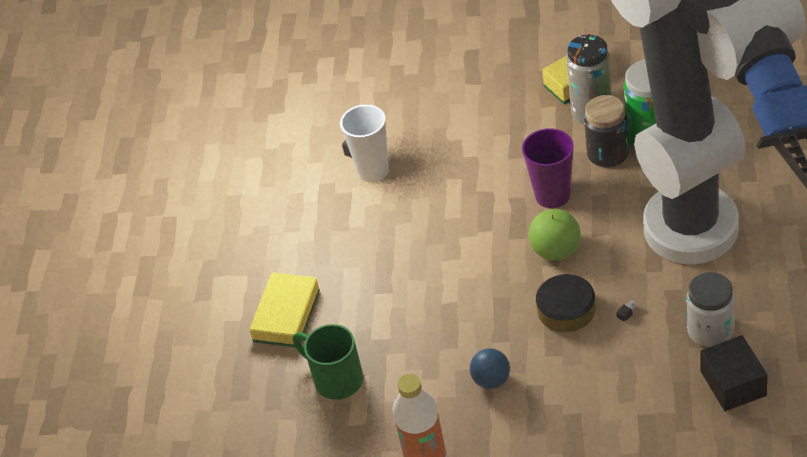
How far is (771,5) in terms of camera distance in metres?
2.19

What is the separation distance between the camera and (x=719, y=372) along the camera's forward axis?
2.27 metres

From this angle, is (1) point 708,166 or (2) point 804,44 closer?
(1) point 708,166

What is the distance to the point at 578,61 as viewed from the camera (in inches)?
101.88

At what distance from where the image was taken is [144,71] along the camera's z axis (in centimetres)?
291.9

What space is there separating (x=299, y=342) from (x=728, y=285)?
609 millimetres

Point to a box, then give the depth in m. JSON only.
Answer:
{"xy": [734, 372], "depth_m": 2.272}

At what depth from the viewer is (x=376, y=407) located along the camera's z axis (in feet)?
7.80

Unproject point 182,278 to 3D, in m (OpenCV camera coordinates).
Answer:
(-0.339, 0.077, 2.589)

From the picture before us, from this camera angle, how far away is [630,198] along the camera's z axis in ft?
8.44

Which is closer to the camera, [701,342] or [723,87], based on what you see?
[701,342]

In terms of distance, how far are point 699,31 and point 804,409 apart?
529 mm

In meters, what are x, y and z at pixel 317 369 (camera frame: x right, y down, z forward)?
(-0.120, 0.197, 2.352)

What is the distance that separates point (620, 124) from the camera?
8.402ft

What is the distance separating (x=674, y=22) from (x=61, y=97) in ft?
3.85

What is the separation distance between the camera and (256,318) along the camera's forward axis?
2.48 metres

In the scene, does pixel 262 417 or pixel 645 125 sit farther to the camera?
pixel 645 125

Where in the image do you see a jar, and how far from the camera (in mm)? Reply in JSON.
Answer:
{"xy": [606, 130], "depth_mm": 2557}

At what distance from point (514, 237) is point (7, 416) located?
31.28 inches
